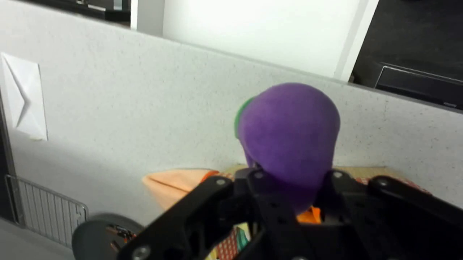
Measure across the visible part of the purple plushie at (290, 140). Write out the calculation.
True span ≈ 5.3 cm
Opposite edges: (263, 169), (331, 100)
Apparent span = sqrt((331 - 263)^2 + (169 - 100)^2) = 97 px
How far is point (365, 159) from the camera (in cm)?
37.9
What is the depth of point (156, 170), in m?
0.50
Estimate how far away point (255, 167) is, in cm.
13.8
